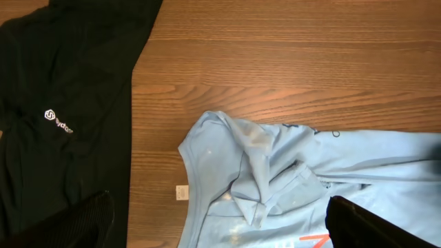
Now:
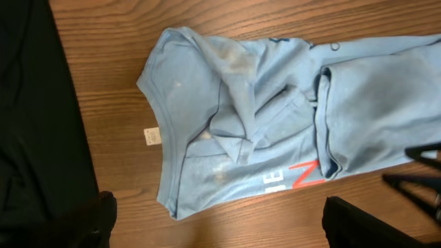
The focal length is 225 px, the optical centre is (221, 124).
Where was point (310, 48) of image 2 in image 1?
[315, 133]
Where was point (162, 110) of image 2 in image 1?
[194, 171]
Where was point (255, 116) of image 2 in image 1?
[270, 183]
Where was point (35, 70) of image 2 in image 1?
[109, 131]
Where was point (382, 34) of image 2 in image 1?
[374, 127]
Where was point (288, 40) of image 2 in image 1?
[297, 126]
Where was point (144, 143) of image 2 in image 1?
[174, 198]
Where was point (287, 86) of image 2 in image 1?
[296, 161]
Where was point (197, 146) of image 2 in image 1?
[218, 205]
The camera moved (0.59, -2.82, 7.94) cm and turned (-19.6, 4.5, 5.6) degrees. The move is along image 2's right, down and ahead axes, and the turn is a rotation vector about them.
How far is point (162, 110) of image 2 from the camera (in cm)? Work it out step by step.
Same point in image 1: (194, 171)
Lens distortion: small
Corrected for the turn = (194, 171) rotated by (19.6, -4.5, -5.6) degrees = (177, 97)
Shift in x = 177 - 162 = 15 px
Pixels from centre = 177 - 221 = -44 px
Depth = (focal length * move right - pixels from centre * move ahead) / shift = (225 * 0.59 - (-44) * 7.94) / 15 = (132.75 - (-349.36)) / 15 = 482.11 / 15 = 32.1 cm
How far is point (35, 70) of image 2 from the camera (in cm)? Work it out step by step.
Same point in image 1: (109, 131)
Lens distortion: small
Corrected for the turn = (109, 131) rotated by (19.6, -4.5, -5.6) degrees = (78, 63)
Shift in x = 78 - 35 = 43 px
Pixels from centre = 78 - 221 = -143 px
Depth = (focal length * move right - pixels from centre * move ahead) / shift = (225 * 0.59 - (-143) * 7.94) / 43 = (132.75 - (-1135.42)) / 43 = 1268.17 / 43 = 29.5 cm
